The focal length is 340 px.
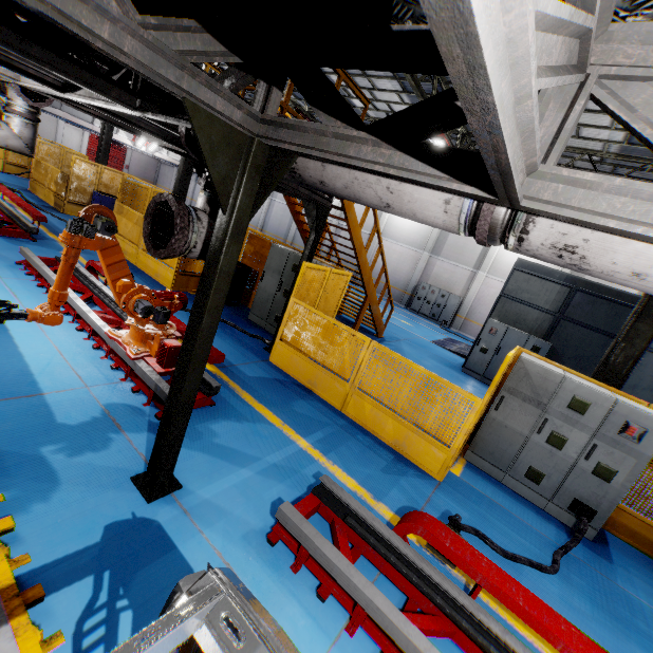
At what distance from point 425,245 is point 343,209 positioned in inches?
672

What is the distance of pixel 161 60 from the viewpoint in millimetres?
1971

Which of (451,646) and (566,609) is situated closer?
(451,646)

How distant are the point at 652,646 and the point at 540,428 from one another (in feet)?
8.58

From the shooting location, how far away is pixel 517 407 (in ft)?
19.3

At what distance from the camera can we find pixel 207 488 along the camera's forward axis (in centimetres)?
364

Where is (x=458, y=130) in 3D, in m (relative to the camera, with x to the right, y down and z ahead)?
(5.63, -8.41, 14.47)

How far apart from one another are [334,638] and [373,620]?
0.36 meters

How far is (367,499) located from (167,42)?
4.84m

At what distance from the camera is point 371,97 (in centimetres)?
1523

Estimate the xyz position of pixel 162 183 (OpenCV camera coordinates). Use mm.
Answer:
(-20208, -17586, 41050)

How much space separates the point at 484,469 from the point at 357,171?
5.98m

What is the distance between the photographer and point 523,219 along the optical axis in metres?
1.81

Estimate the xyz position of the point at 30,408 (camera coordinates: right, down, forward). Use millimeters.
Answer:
(-3322, 917, 3755)

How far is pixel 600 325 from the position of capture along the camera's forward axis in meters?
11.0

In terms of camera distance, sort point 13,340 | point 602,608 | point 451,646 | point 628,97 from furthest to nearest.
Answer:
point 13,340
point 602,608
point 451,646
point 628,97

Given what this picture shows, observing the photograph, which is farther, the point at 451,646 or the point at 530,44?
the point at 451,646

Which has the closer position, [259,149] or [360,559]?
[259,149]

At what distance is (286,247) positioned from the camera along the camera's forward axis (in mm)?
9016

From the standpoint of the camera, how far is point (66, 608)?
2308 mm

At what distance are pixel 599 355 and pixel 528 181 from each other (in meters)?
12.4

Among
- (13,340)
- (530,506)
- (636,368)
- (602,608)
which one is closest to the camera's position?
(602,608)

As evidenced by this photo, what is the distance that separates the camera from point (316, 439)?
524 centimetres
